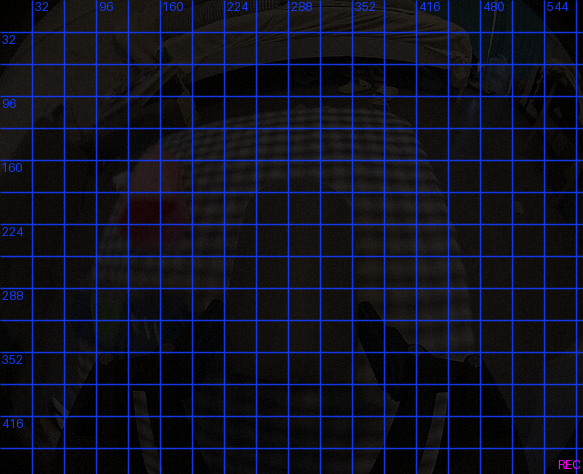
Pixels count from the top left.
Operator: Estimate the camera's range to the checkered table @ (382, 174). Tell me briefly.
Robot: About 19.3 centimeters from the camera.
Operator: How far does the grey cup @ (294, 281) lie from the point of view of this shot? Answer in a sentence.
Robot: It's roughly 9.6 centimeters from the lens.
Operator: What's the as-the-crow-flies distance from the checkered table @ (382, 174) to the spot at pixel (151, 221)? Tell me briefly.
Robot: Somewhere around 21.1 centimeters.
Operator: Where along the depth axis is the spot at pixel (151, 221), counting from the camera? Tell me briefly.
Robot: Roughly 16.2 centimeters from the viewpoint.
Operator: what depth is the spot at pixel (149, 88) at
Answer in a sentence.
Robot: It's about 71.3 centimeters away.
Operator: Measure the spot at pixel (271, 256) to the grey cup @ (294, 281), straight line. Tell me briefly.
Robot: 1.6 centimeters
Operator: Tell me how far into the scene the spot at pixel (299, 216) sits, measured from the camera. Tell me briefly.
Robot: Roughly 10.9 centimeters from the viewpoint.
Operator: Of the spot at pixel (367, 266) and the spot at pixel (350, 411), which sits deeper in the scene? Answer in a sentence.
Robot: The spot at pixel (367, 266) is the farther one.
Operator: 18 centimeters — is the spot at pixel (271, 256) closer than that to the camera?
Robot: Yes.
